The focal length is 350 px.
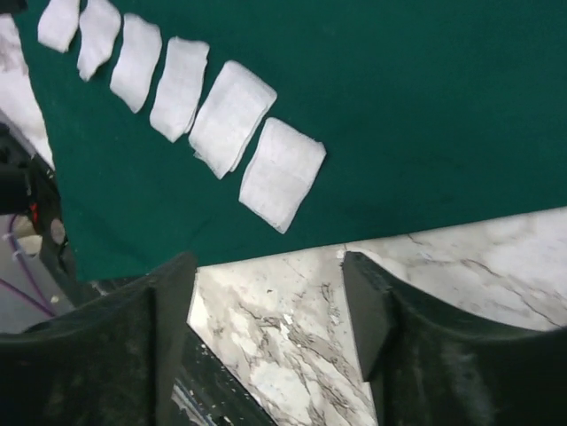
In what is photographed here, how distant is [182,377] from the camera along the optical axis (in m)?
0.331

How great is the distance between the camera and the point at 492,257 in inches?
7.04

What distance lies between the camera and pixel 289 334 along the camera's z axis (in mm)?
256

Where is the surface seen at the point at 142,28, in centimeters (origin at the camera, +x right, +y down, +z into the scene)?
(-11.8, -15.3, 28.5)

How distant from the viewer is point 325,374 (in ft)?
0.799

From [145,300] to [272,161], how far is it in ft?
0.514

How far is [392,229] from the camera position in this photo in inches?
7.88

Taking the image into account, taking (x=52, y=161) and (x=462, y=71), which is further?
(x=52, y=161)

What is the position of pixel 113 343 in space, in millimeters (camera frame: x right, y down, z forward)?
(-38, 28, 77)

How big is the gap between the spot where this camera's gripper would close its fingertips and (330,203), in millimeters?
82

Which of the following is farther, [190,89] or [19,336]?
[190,89]

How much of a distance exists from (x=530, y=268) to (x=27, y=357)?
0.199 metres

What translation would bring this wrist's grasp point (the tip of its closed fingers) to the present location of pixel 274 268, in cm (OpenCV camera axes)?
(-0.1, 2.1, 10.5)

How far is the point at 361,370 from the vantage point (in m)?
0.123

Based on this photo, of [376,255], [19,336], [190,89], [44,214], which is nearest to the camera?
[19,336]

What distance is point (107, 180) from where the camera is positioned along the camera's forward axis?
33.7 centimetres

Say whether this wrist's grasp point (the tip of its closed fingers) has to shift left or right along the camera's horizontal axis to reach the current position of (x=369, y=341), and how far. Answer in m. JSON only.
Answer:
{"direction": "right", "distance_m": 0.034}

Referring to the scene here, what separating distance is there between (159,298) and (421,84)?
0.164m

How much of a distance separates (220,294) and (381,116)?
0.610ft

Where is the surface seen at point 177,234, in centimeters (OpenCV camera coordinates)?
(-9.2, 1.7, 29.7)

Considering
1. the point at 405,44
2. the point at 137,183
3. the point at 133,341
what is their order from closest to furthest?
the point at 133,341 < the point at 405,44 < the point at 137,183

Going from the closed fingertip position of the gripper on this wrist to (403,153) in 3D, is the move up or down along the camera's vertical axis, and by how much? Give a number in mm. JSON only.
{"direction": "up", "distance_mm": 52}

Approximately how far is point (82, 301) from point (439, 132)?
1.361 feet

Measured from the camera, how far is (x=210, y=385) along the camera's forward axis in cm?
31.2

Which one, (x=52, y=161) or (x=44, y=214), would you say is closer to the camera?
(x=52, y=161)

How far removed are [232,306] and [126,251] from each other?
5.10 inches

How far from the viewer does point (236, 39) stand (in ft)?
0.786
